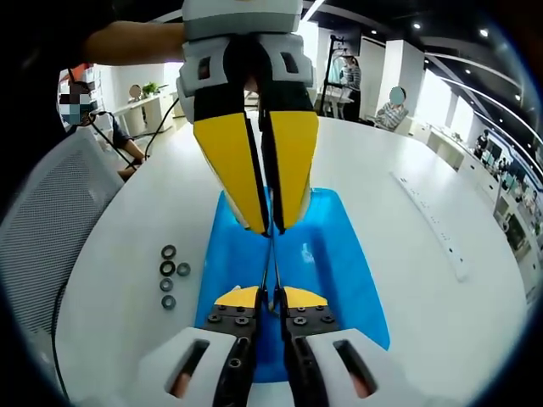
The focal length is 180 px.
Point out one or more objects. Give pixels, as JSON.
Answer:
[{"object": "tweezers", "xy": [277, 275]}]

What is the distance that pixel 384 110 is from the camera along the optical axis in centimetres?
159.6

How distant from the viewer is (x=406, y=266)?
0.172m

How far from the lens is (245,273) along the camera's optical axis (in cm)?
16.4

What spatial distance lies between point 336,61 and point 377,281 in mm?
1949

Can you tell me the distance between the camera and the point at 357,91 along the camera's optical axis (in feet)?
5.718

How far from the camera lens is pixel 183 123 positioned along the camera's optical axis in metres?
3.040

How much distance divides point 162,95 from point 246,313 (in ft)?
11.970

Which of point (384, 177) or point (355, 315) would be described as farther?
point (384, 177)

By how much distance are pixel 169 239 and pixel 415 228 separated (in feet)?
1.171

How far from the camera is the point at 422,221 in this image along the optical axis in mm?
235

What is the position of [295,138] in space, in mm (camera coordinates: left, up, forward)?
(-9, 26, 65)

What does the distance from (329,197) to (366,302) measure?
0.116 meters

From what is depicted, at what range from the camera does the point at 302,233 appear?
205 mm

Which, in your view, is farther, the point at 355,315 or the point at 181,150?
the point at 181,150

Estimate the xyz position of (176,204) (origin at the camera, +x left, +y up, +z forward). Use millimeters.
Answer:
(138, 4, 233)

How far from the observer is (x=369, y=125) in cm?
183.9

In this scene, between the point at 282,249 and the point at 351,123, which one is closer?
the point at 282,249
